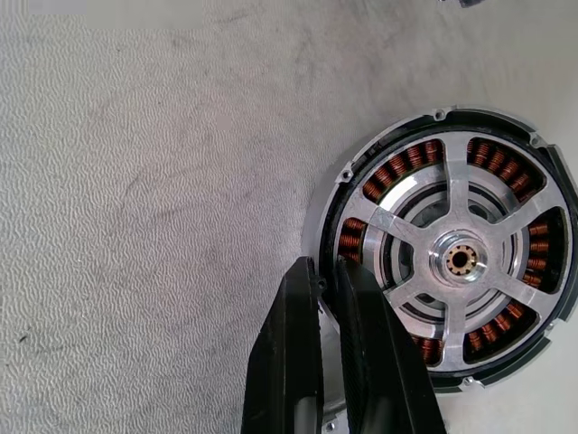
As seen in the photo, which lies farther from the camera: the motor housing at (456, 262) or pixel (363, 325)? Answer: the motor housing at (456, 262)
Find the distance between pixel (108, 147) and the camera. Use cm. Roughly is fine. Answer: 10 cm
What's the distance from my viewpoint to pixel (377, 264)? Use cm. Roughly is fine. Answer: 10 cm
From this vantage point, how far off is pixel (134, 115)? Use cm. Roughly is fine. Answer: 11 cm
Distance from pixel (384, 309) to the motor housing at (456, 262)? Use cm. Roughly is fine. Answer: 4 cm
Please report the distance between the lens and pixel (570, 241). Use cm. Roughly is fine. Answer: 10 cm
